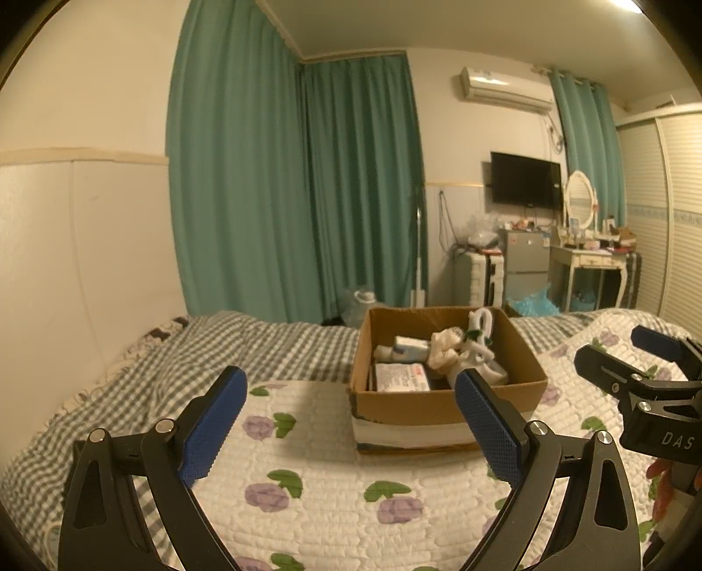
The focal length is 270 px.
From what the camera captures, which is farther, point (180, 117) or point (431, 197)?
point (431, 197)

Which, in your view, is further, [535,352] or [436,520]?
[535,352]

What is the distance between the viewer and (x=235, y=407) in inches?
3.64

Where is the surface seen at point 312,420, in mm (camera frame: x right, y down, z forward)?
(-46, 166, 331)

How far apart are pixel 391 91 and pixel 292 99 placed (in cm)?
80.9

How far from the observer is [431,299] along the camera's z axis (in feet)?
7.002

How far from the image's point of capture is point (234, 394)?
9.2cm

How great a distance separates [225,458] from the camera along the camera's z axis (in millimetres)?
256

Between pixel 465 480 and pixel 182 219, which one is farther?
pixel 182 219

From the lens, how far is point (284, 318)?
1507 millimetres

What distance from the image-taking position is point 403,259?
7.002ft

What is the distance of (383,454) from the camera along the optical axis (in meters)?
0.277

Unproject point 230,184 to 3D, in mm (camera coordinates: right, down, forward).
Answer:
(-464, -437, 942)

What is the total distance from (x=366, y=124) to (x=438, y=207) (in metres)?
0.886

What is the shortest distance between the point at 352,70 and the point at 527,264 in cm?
205.7

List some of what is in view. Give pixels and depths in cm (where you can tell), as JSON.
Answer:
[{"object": "flowered white quilt", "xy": [316, 492], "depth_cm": 23.0}, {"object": "grey checked blanket", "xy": [210, 351], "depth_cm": 48.6}, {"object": "flat printed packet", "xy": [401, 376], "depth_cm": 31.5}, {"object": "open cardboard box", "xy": [448, 406]}, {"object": "white padded wall", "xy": [79, 263]}]

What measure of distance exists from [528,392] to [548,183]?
7.471ft

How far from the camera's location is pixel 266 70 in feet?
3.645
